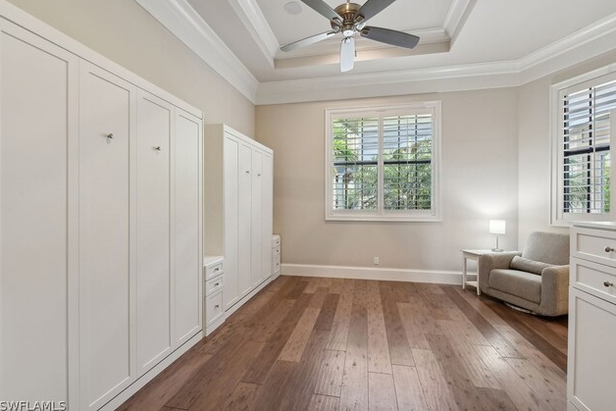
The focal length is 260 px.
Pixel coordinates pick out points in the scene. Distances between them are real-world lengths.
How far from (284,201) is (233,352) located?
9.02ft

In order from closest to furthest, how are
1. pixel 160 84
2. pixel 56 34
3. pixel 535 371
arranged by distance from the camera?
1. pixel 56 34
2. pixel 535 371
3. pixel 160 84

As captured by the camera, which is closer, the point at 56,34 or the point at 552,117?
the point at 56,34

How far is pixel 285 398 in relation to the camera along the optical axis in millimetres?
1677

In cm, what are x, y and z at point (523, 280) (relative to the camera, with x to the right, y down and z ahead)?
(248, 86, 299)

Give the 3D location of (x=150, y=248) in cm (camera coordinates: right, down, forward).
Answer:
(-112, 31, 187)

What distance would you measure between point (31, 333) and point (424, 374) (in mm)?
2317

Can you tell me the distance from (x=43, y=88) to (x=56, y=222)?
0.62 m

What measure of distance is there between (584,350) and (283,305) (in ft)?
8.50

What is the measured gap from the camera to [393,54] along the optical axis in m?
3.65

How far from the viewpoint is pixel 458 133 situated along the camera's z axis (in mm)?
4044

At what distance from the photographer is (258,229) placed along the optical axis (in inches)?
146

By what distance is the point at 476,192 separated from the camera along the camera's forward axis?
3.99m

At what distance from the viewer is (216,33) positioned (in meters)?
3.09

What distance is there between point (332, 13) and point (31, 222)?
96.2 inches

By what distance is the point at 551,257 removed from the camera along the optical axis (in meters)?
3.16

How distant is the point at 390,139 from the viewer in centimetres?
429

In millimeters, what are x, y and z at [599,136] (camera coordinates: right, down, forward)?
(3443, -810, 3053)

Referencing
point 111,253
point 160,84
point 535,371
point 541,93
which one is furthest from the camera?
point 541,93

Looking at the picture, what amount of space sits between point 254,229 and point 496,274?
10.4ft

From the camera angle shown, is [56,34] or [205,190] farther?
[205,190]

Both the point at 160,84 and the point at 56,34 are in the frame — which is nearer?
the point at 56,34

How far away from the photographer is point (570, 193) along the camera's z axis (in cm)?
333
